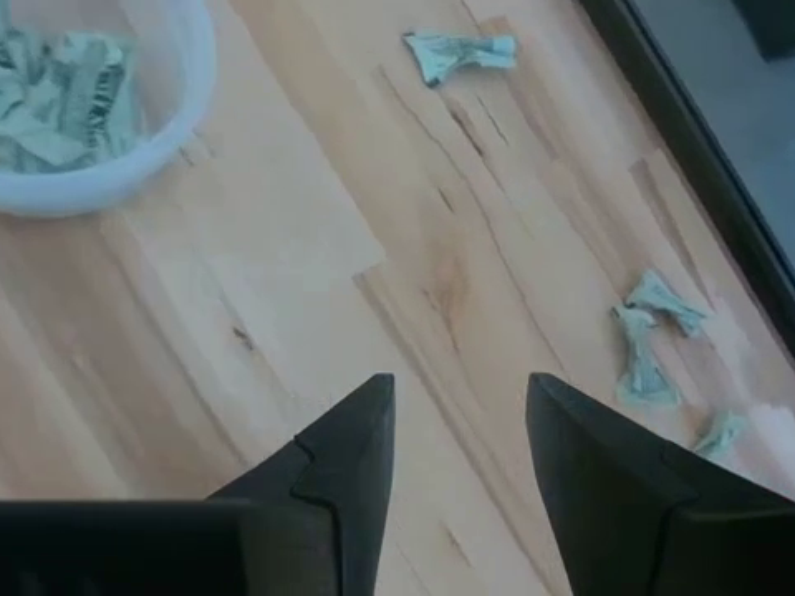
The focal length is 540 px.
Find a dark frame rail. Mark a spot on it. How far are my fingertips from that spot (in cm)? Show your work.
Where the fingertips would meet: pixel (463, 392), depth ~ 10.9 cm
Dark frame rail: pixel (620, 33), depth ~ 34.3 cm
Forward = object depth - fingertip depth = 34.3 - 10.9 = 23.4 cm
Right of the fingertips ~ 12.4 cm
Down from the fingertips ~ -19.1 cm
Total distance = sqrt(forward**2 + right**2 + down**2) = sqrt(23.4**2 + 12.4**2 + (-19.1)**2) = 32.7 cm
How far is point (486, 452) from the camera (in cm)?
23.8
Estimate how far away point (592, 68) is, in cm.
33.8
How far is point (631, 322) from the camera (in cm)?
28.6
